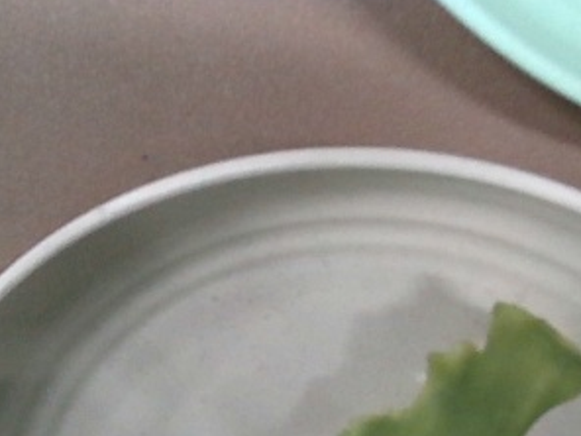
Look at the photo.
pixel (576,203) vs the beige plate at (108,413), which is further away beige plate at (108,413)
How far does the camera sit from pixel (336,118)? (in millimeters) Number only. 146
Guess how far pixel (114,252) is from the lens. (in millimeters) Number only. 140
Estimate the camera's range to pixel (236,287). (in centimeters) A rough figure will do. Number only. 15
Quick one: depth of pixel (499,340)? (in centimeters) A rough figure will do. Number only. 13
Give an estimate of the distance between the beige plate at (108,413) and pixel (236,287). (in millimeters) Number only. 39
